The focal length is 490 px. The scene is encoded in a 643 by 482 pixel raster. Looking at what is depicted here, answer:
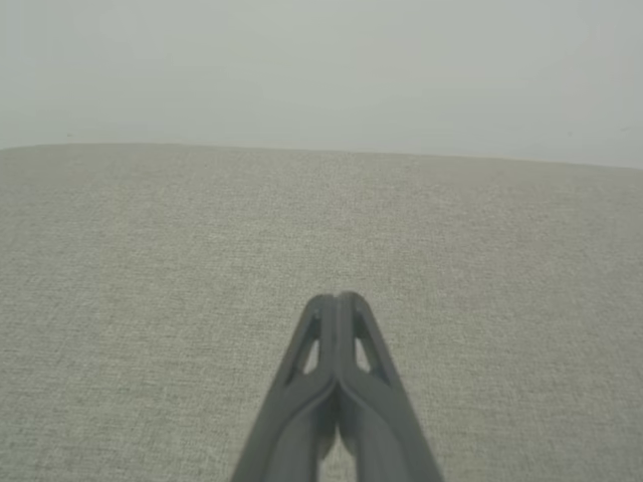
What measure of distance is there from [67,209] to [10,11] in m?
0.424

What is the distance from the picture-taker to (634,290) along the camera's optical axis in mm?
279

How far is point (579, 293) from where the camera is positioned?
10.87 inches

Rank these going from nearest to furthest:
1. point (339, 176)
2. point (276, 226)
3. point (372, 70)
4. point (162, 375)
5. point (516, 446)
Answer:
point (516, 446), point (162, 375), point (276, 226), point (339, 176), point (372, 70)

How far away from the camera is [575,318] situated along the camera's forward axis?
0.259 m

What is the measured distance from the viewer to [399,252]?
31.4 cm

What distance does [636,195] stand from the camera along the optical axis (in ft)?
1.290

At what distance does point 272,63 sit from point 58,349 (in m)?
0.481

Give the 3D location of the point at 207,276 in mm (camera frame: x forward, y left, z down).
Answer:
(295, 67, 21)

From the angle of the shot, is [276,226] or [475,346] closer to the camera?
[475,346]

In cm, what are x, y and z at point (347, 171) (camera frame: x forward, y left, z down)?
(43.6, -2.4, -6.1)

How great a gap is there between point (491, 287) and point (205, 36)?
1.661 feet

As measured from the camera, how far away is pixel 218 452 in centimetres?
20.1

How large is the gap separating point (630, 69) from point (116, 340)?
654mm

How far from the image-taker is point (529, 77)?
0.612 meters

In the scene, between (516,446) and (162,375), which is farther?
(162,375)

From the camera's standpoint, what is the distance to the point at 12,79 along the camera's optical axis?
2.250 ft

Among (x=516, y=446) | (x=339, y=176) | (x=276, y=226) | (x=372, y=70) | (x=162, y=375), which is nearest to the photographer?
(x=516, y=446)

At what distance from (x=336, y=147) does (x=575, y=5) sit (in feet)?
1.093

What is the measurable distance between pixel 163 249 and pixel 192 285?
47 millimetres

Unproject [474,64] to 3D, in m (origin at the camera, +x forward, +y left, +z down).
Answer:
(0.611, -0.192, -0.220)

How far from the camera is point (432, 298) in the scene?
275 mm

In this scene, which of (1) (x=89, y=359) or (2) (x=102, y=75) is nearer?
(1) (x=89, y=359)
